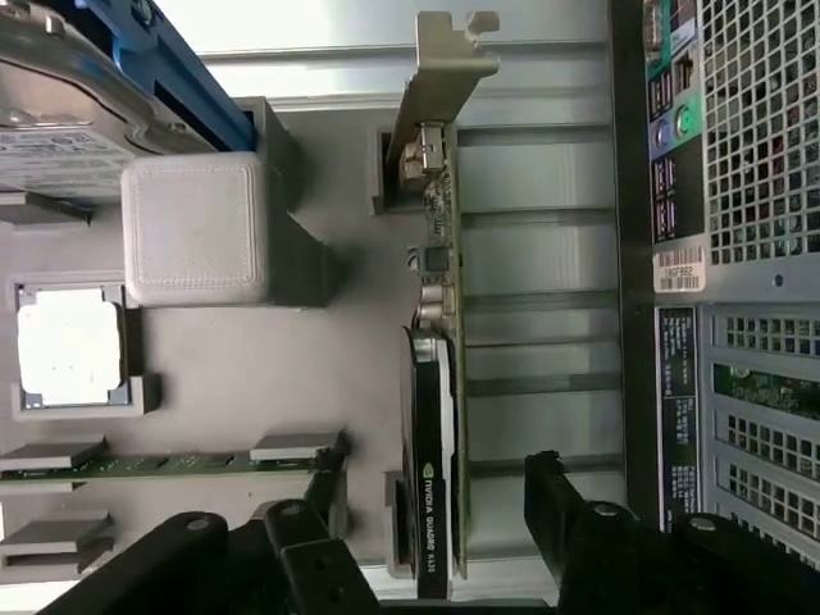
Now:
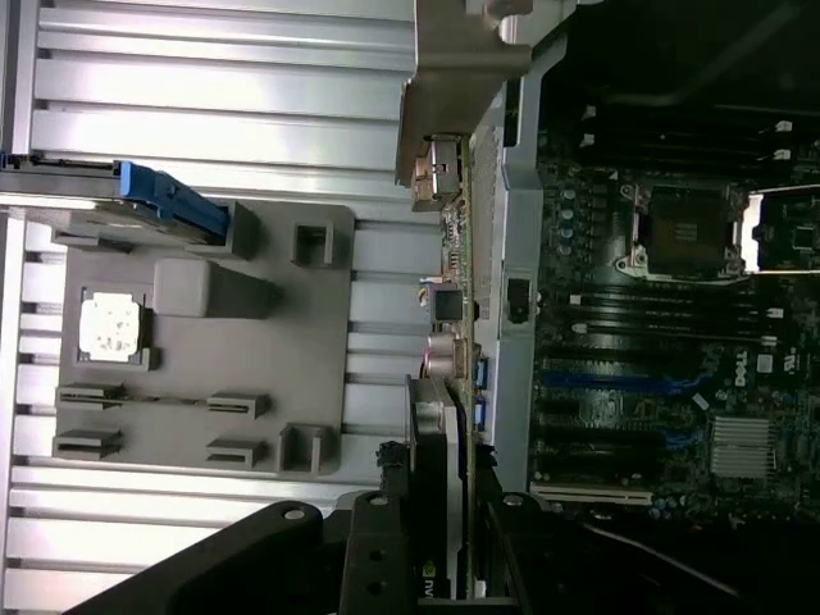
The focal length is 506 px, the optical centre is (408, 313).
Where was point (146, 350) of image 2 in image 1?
[137, 379]
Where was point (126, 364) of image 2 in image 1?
[105, 407]
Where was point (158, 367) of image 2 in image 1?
[160, 405]
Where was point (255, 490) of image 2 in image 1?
hidden
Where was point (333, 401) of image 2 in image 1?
hidden
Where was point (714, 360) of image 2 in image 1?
out of view
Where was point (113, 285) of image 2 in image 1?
[67, 275]
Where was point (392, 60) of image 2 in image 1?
out of view
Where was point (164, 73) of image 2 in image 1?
out of view
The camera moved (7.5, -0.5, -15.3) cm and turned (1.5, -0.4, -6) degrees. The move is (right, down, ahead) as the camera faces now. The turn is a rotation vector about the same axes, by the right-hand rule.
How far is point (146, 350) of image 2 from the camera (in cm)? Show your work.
Match in image 1: (137, 379)
Lens distortion: small
Corrected for the turn = (137, 379) rotated by (-1.5, 0.4, 6) degrees = (135, 364)
Disparity in y = 364 - 350 = 14 px
Pixels from centre = 364 - 313 = 51 px
Depth = (focal length * move down - pixels from centre * move ahead) / disparity = (506 * (-0.5) - 51 * (-15.3)) / 14 = (-253 - (-780.3)) / 14 = 527.3 / 14 = 37.7 cm
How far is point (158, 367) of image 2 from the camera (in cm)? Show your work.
Match in image 1: (160, 405)
Lens distortion: small
Corrected for the turn = (160, 405) rotated by (-1.5, 0.4, 6) degrees = (154, 392)
Disparity in y = 392 - 367 = 25 px
Pixels from centre = 392 - 313 = 79 px
Depth = (focal length * move down - pixels from centre * move ahead) / disparity = (506 * (-0.5) - 79 * (-15.3)) / 25 = (-253 - (-1208.7)) / 25 = 955.7 / 25 = 38.2 cm
